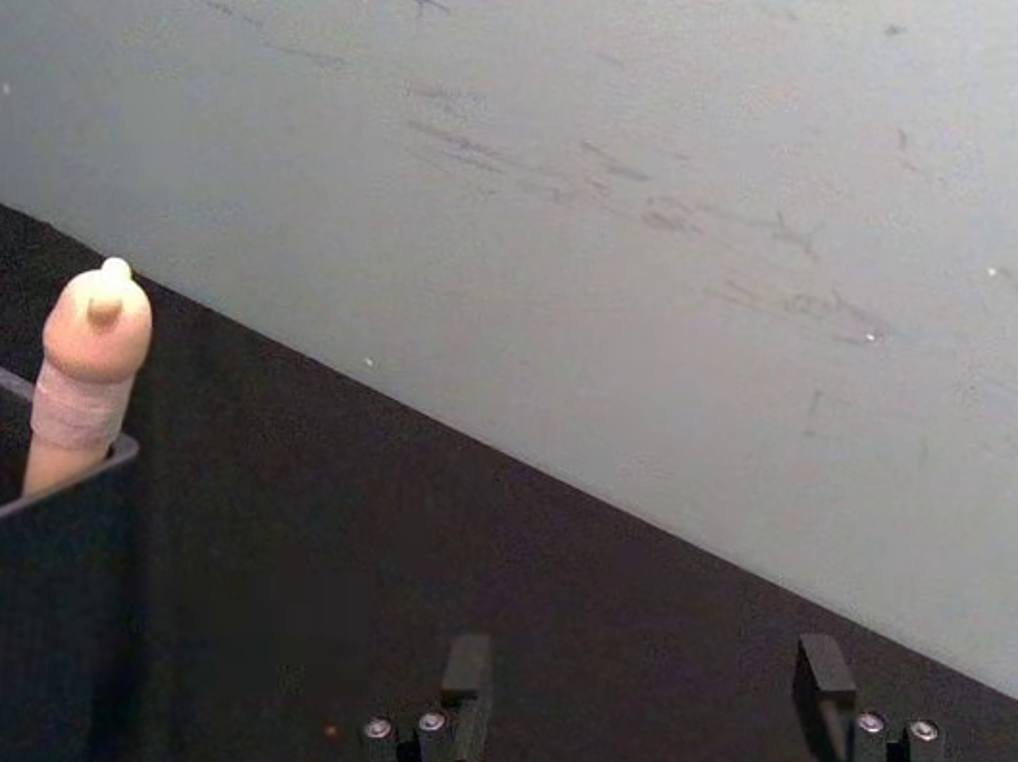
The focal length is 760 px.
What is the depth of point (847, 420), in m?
0.402
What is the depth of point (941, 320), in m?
0.370
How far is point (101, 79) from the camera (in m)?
0.457
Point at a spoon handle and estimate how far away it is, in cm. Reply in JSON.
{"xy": [91, 360], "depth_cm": 14.1}
